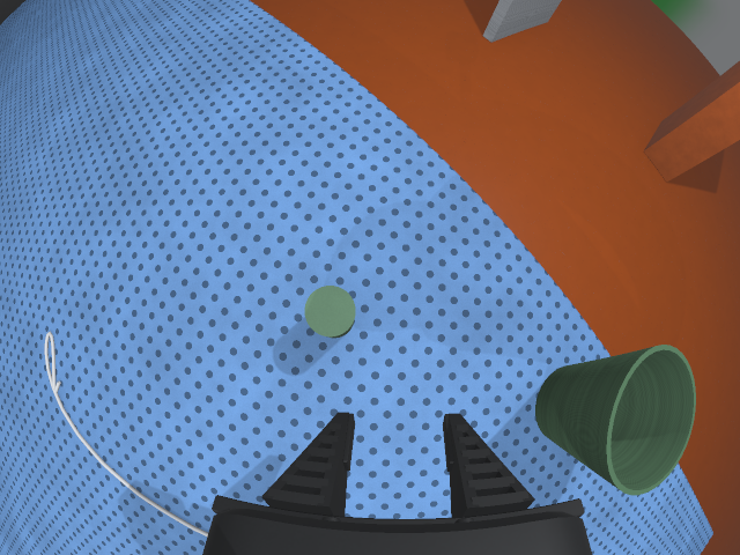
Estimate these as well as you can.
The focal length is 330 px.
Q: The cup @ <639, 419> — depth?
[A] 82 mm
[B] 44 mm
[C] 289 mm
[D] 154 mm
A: [D] 154 mm
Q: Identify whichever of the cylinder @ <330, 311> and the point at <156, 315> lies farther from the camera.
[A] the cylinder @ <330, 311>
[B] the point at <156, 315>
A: [B] the point at <156, 315>
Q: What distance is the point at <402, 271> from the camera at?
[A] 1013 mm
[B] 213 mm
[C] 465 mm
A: [B] 213 mm
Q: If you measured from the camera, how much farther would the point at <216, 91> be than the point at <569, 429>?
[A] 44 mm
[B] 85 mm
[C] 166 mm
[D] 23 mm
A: [B] 85 mm
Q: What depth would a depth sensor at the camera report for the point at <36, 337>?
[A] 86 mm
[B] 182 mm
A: [B] 182 mm
